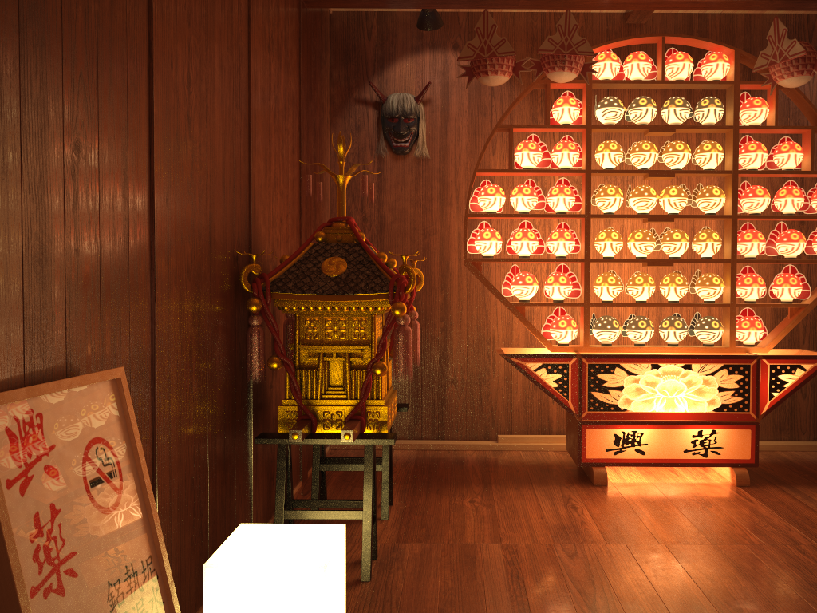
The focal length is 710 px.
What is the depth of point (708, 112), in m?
3.46
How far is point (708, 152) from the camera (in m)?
3.47
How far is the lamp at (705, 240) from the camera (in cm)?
355.6
